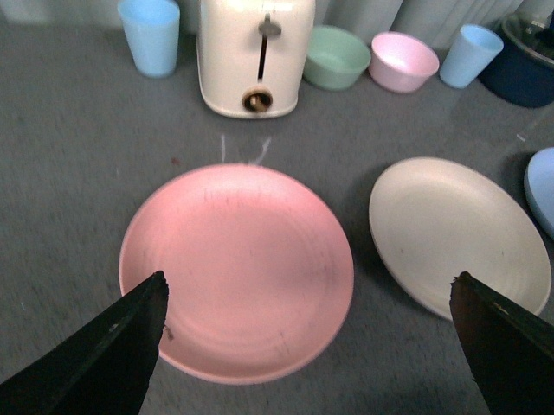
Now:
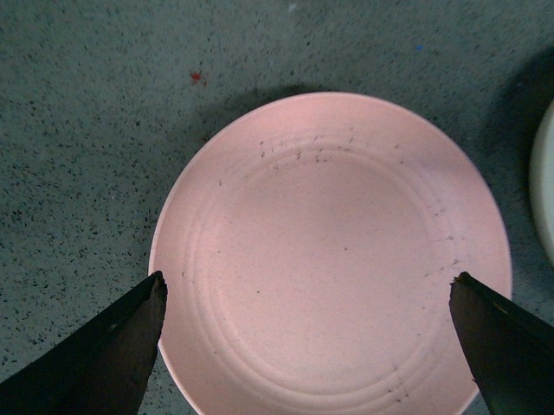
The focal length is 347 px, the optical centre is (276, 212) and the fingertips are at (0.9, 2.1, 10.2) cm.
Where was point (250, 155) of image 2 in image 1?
[197, 197]
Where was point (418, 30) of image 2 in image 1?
[304, 150]
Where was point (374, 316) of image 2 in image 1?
[268, 298]
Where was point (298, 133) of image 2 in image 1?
[227, 187]
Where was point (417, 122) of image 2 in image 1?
[298, 187]
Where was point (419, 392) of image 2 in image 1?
[295, 347]
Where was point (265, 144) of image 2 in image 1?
[207, 191]
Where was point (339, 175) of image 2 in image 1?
[252, 214]
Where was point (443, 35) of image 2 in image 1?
[319, 153]
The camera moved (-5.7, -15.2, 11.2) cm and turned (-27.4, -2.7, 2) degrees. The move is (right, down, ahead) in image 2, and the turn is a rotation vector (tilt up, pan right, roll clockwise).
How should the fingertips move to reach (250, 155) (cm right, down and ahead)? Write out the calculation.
In image 1: (197, 197)
Lens distortion: small
Corrected for the turn = (197, 197) rotated by (27.4, 2.7, -2) degrees = (200, 17)
Shift in y = 17 - 155 = -138 px
Pixels from centre = 17 - 212 = -195 px
Depth = (focal length · move down - pixels from centre · move ahead) / shift = (347 · (-15.2) - (-195) · 11.2) / (-138) = (-5274.4 - (-2184)) / (-138) = -3090.4 / (-138) = 22.4 cm
Right of the camera = (x - centre x) · depth / focal length = (250 - 276) · 22.4 / 347 = -1.7 cm
Down from the camera = (y - centre y) · depth / focal length = (155 - 212) · 22.4 / 347 = -3.7 cm
From the fingertips = (right, down, depth) - fingertips = (-1.7, -3.7, 22.4) - (0.9, 2.1, 10.2) = (-2.6, -5.8, 12.2) cm
Would closing now pinch that exact spot? no
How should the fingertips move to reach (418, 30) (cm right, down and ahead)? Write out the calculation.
In image 1: (304, 150)
Lens distortion: small
Corrected for the turn = (304, 150) rotated by (27.4, 2.7, -2) degrees = (324, -57)
Shift in x = 324 - 418 = -94 px
Pixels from centre = 324 - 276 = 48 px
Depth = (focal length · move right - pixels from centre · move ahead) / shift = (347 · (-5.7) - 48 · 11.2) / (-94) = (-1977.9 - 537.6) / (-94) = -2515.5 / (-94) = 26.8 cm
Right of the camera ≈ 11.1 cm
Down from the camera ≈ -14.3 cm
From the fingertips = (right, down, depth) - fingertips = (11.1, -14.3, 26.8) - (0.9, 2.1, 10.2) = (10.2, -16.4, 16.6) cm
Would closing now pinch that exact spot? no
